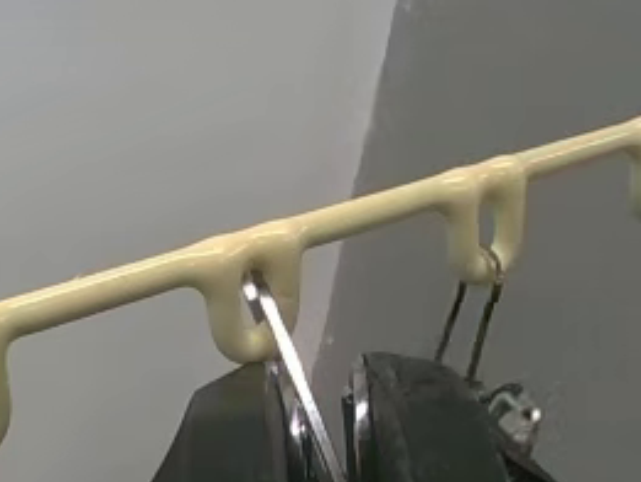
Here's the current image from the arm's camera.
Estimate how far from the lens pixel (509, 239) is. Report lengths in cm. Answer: 15.3 cm
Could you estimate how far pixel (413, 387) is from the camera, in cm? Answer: 9.0 cm
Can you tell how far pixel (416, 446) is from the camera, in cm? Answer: 7.9 cm
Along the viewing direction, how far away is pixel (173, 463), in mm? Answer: 81 mm
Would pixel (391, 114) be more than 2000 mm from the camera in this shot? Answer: no
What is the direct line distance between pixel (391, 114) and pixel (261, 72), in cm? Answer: 13.9 cm
